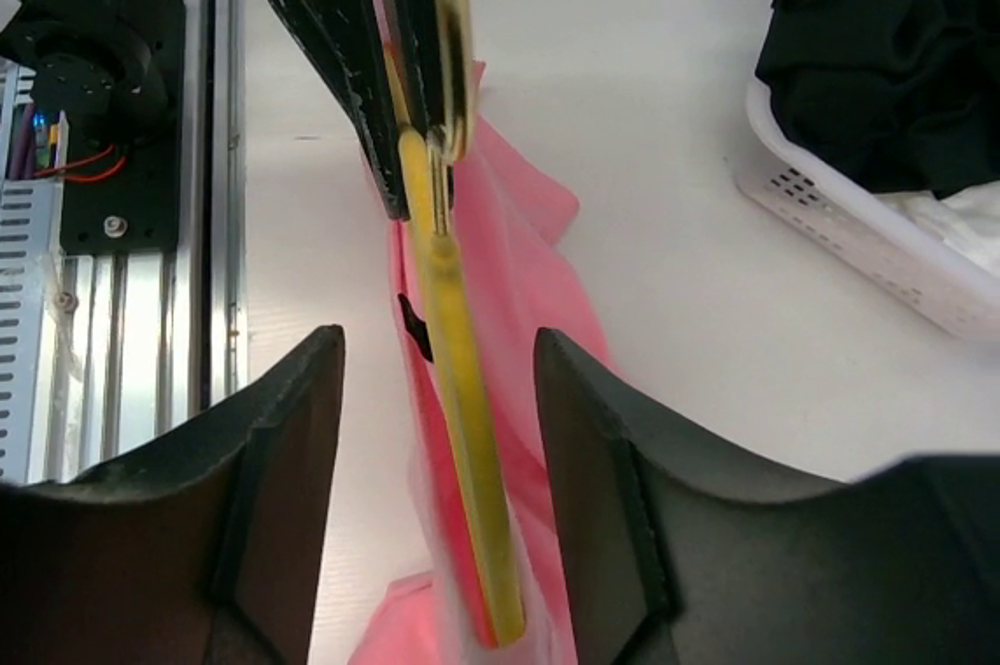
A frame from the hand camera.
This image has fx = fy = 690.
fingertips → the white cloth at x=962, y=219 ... 40.4 cm.
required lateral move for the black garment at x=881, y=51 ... Right.
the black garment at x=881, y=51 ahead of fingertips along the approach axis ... 22.7 cm.
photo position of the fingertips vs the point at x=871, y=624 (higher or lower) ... Higher.
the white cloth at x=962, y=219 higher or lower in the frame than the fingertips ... Higher.
